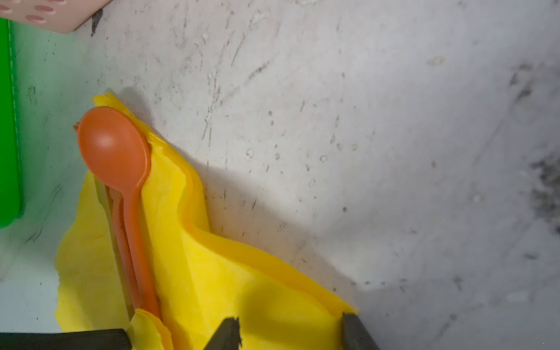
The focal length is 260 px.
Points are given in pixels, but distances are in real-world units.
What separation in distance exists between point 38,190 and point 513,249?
0.340 meters

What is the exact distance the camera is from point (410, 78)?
0.081 m

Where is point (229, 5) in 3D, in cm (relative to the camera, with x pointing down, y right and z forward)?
(-7.0, -2.2, 11.7)

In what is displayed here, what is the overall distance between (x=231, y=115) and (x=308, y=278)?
0.073m

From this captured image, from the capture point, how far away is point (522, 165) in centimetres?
6.8

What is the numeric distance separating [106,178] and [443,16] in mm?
171

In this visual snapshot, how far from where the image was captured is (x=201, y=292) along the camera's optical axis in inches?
4.44

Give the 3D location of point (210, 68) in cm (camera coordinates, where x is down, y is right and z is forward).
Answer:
(-4.7, -3.3, 12.5)

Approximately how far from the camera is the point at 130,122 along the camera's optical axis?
0.469 feet

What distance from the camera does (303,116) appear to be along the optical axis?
101 mm

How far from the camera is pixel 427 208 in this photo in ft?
0.262

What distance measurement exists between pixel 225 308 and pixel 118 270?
0.339 feet

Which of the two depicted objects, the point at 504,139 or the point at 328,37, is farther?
the point at 328,37

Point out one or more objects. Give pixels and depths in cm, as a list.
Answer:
- orange spoon (115,147): 14.6 cm

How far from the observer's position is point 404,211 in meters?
0.083

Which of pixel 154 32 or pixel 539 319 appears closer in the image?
pixel 539 319

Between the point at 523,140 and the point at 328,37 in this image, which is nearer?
the point at 523,140

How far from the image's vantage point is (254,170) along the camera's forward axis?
0.115 m
